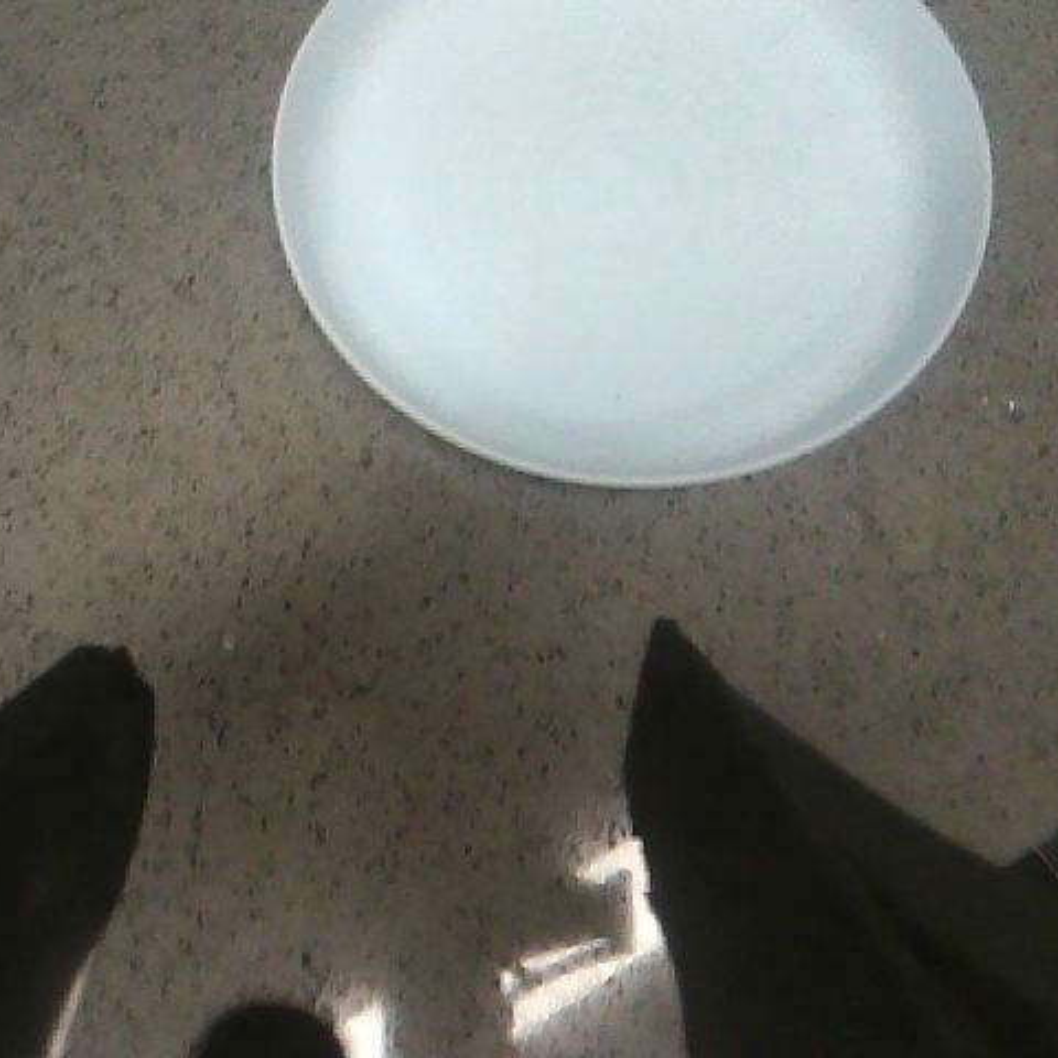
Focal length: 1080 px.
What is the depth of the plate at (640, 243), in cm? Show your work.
True span ≈ 17.6 cm
Edge pixels: (283, 243), (984, 243)
Apparent span = 984 − 283 = 701 px
Depth = focal length × true span ÷ apparent span = 1080 × 17.6 ÷ 701 = 27.1 cm
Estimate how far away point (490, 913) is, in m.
0.251
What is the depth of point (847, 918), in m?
0.076
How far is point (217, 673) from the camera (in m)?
0.269
